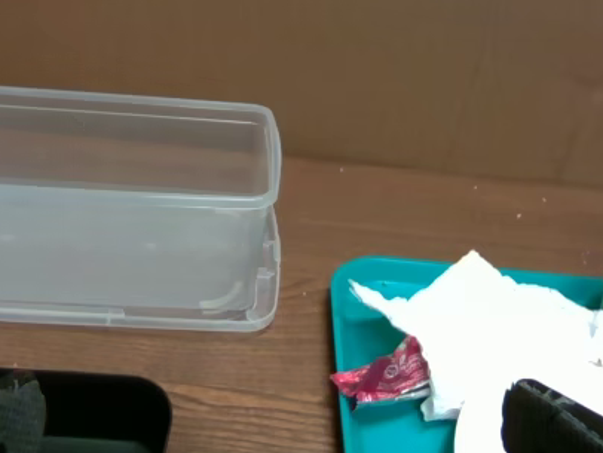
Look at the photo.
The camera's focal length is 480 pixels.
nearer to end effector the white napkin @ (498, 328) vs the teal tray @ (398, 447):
teal tray
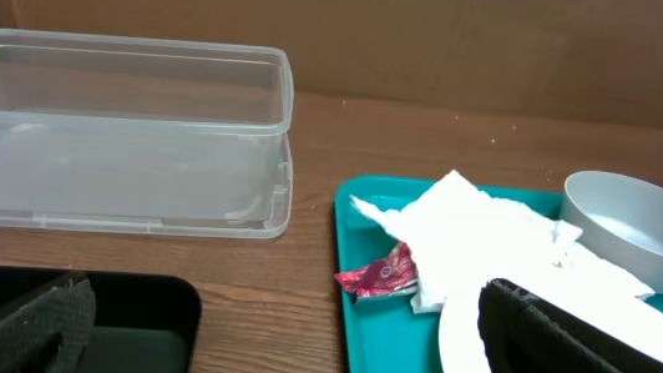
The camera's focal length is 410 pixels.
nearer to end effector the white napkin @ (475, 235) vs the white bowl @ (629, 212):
white napkin
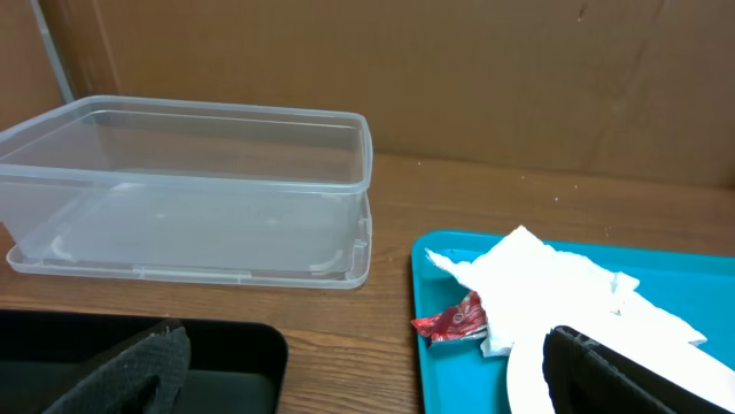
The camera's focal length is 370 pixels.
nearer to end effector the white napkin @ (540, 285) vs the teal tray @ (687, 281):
white napkin
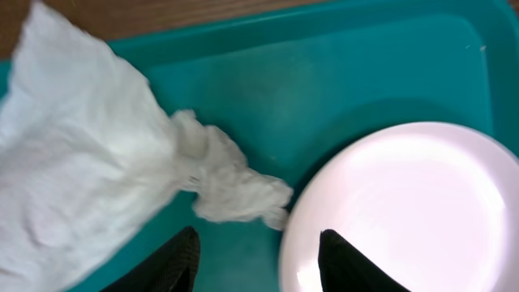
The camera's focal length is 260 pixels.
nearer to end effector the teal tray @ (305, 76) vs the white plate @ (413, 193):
teal tray
